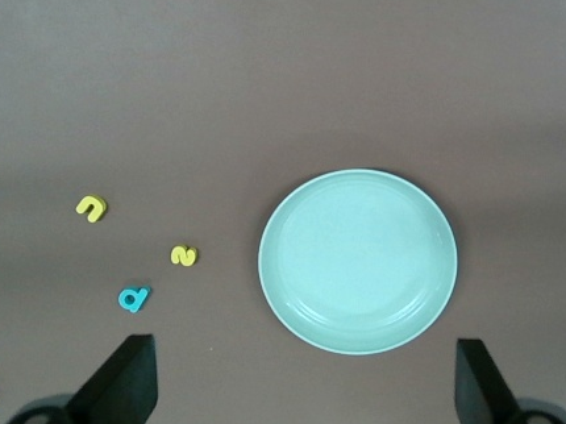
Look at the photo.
The distance between the lens and the blue plate located at (357, 248) is 52 cm.
In this image, the blue plate located at (357, 248) sits on the gripper's right.
